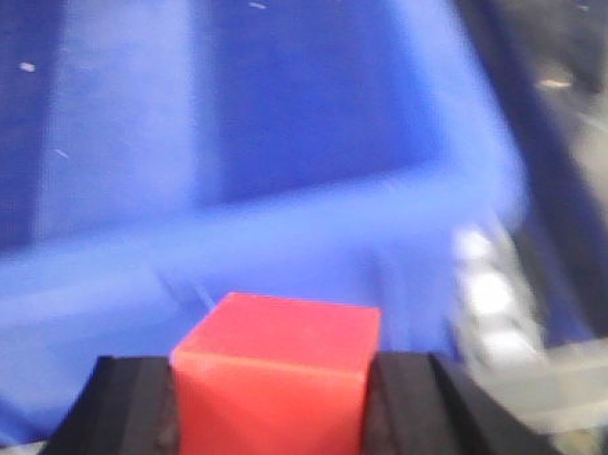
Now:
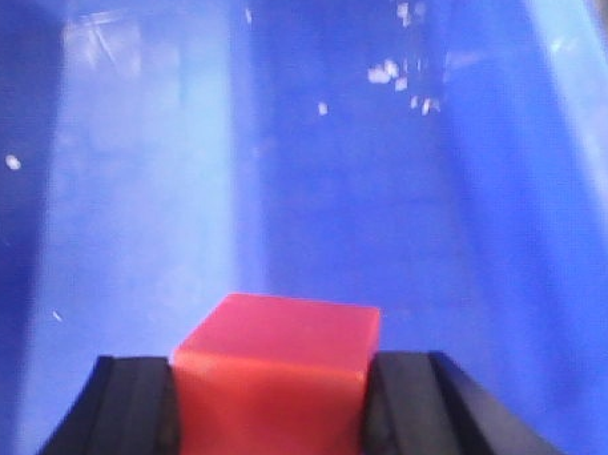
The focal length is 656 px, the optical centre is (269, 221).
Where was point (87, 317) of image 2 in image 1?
[86, 152]
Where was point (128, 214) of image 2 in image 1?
[115, 88]
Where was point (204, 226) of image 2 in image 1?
[171, 87]
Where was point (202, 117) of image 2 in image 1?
[170, 23]
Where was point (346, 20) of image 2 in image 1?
out of view
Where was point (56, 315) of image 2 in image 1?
[63, 154]
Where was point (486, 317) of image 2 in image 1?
[374, 110]
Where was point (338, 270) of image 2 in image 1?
[269, 100]
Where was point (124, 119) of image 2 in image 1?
[111, 32]
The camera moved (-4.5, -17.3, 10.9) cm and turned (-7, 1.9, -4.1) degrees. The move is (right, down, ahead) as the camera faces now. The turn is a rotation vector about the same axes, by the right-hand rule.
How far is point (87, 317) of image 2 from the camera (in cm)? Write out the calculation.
Same point in image 1: (86, 152)
Lens distortion: small
With the camera's turn undone = (86, 152) rotated by (7, -1.9, 4.1) degrees = (67, 54)
Shift in y = 54 - 317 = -263 px
Pixels from centre = 54 - 221 = -167 px
Depth = (focal length × move down - pixels from centre × move ahead) / shift = (656 × (-17.3) - (-167) × 10.9) / (-263) = (-11348.8 - (-1820.3)) / (-263) = -9528.5 / (-263) = 36.2 cm
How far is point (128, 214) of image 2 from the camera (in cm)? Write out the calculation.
Same point in image 1: (115, 88)
Lens distortion: small
With the camera's turn undone = (115, 88) rotated by (7, -1.9, 4.1) degrees = (99, -12)
Shift in y = -12 - 214 = -226 px
Pixels from centre = -12 - 221 = -233 px
Depth = (focal length × move down - pixels from centre × move ahead) / shift = (656 × (-17.3) - (-233) × 10.9) / (-226) = (-11348.8 - (-2539.7)) / (-226) = -8809.1 / (-226) = 39.0 cm
